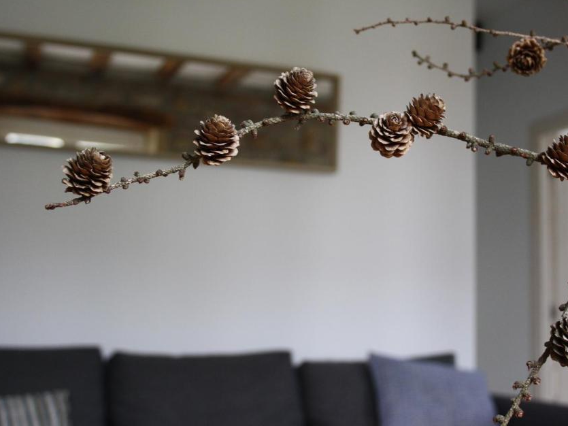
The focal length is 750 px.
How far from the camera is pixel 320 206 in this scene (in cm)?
357

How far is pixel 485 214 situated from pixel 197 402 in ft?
11.2

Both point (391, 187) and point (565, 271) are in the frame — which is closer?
point (391, 187)

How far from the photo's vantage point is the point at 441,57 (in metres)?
3.88

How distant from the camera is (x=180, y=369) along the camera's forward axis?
2819 millimetres

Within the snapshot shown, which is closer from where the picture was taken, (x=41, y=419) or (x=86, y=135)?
(x=41, y=419)

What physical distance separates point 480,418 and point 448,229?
1.13m

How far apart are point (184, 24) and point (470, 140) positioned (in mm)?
3058

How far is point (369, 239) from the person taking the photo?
362 cm

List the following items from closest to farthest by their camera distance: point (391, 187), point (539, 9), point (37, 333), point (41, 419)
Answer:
point (41, 419), point (37, 333), point (391, 187), point (539, 9)

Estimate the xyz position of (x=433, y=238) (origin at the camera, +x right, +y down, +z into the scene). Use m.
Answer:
(0.75, 0.13, 3.74)

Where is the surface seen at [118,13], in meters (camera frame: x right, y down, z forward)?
(-0.73, -0.87, 3.34)

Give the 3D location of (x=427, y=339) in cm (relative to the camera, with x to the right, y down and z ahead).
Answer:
(71, 63, 371)

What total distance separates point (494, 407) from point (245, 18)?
205cm

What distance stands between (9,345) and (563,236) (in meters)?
3.52

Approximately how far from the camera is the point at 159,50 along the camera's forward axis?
3.38m

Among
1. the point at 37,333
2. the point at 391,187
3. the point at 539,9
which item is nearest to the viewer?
the point at 37,333

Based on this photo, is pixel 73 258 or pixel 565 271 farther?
pixel 565 271

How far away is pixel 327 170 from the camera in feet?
11.7

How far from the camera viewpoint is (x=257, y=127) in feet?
1.70

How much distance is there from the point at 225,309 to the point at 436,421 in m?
1.06

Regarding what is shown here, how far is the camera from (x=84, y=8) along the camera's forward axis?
328cm

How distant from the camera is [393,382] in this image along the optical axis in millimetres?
2924
